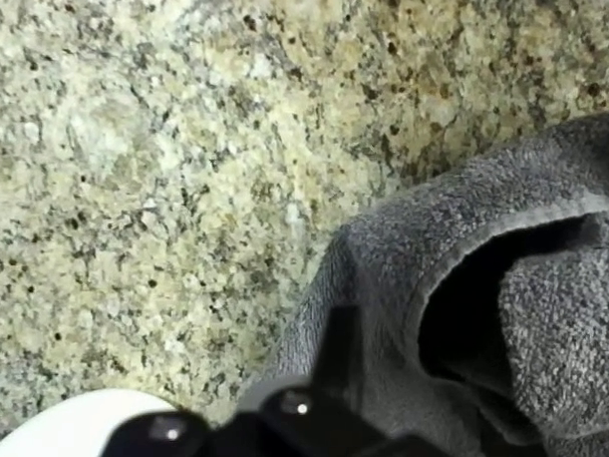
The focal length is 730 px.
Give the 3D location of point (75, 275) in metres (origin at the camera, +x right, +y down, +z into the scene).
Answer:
(-0.138, 0.030, 0.479)

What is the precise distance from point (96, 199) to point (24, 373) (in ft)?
0.415

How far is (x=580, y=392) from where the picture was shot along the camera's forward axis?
246 millimetres

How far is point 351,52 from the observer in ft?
1.337

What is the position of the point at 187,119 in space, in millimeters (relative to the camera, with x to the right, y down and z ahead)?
(-65, -63, 443)

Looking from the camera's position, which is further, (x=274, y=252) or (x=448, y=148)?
(x=274, y=252)

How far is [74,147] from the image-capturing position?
468mm

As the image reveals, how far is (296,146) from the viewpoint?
424 mm

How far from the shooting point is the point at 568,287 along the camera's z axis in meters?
0.247

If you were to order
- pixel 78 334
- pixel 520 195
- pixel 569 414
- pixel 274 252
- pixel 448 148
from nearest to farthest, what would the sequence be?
1. pixel 569 414
2. pixel 520 195
3. pixel 448 148
4. pixel 274 252
5. pixel 78 334

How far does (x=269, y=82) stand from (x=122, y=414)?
203 mm

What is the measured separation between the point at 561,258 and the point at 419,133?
0.159m

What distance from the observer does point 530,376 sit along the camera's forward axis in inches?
9.84

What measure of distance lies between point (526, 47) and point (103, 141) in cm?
25.2

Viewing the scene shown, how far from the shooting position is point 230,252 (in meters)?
0.444

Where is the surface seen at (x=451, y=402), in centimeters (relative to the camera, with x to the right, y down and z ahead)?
(8.2, 9.8, 39.9)

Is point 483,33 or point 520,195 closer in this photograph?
point 520,195

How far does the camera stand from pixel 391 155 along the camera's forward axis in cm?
40.7

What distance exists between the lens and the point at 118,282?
470mm

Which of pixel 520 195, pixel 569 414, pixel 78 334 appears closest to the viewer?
pixel 569 414

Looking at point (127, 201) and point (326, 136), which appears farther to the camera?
point (127, 201)

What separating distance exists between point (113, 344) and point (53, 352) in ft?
0.138

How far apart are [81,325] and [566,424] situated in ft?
1.060
